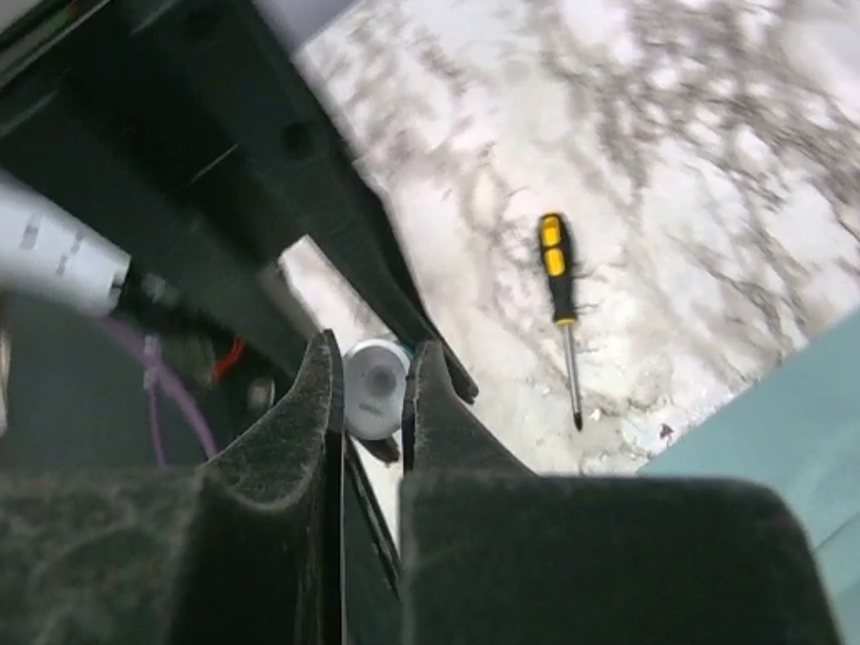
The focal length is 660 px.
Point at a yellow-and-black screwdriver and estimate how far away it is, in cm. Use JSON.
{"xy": [554, 237], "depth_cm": 47.4}
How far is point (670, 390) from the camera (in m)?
0.430
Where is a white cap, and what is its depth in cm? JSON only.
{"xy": [380, 355], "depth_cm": 14.4}
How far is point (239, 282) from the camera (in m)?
0.158
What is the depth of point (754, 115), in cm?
46.3
